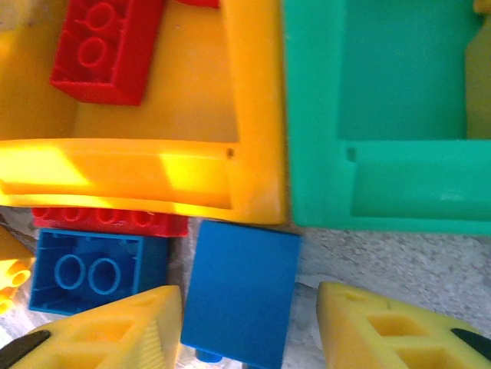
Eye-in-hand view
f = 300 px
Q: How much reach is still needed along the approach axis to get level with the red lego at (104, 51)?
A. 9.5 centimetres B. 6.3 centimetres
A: B. 6.3 centimetres
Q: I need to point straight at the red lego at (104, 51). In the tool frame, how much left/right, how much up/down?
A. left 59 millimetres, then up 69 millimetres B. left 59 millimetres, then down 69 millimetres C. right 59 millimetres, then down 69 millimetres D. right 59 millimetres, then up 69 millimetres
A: A. left 59 millimetres, then up 69 millimetres
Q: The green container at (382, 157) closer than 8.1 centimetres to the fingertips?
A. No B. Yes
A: B. Yes
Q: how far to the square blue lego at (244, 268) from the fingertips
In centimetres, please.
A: 1.2 centimetres
